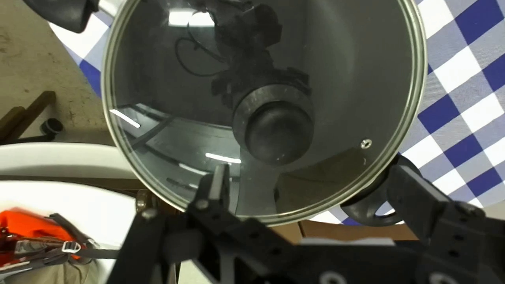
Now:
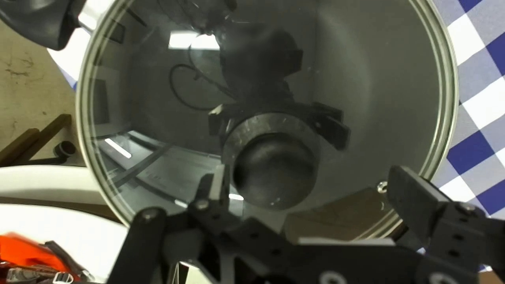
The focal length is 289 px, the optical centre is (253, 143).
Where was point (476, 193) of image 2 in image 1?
[444, 149]
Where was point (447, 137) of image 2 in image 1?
[418, 101]
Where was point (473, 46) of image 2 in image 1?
[443, 19]
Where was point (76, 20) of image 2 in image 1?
[96, 5]
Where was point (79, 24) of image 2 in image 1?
[98, 8]
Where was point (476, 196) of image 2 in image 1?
[444, 152]
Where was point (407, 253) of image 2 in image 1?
on the gripper
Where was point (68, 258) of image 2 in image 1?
[73, 228]
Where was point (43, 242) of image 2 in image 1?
[48, 215]
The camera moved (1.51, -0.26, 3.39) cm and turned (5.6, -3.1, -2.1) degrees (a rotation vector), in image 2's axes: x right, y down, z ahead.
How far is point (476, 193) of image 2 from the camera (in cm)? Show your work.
Match in image 1: (444, 149)
Lens distortion: small
With the camera's turn undone = (444, 149) rotated by (-5.6, 3.1, 2.1) degrees = (468, 186)
Disparity in x = 468 - 476 = -8 px, too small to triangulate
Estimated depth ≈ 35.1 cm
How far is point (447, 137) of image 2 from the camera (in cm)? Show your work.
Match in image 1: (418, 101)
Lens distortion: small
With the camera's turn undone = (418, 101) rotated by (-5.6, 3.1, 2.1) degrees = (439, 135)
Disparity in x = 439 - 447 = -8 px, too small to triangulate
Estimated depth ≈ 20.6 cm
